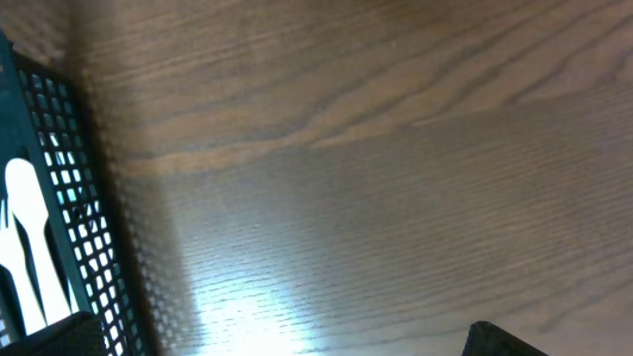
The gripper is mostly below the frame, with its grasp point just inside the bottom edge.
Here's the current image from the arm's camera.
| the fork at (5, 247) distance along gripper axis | 18.9 centimeters |
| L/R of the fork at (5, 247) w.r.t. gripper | Left |
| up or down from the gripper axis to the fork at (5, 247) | Down |
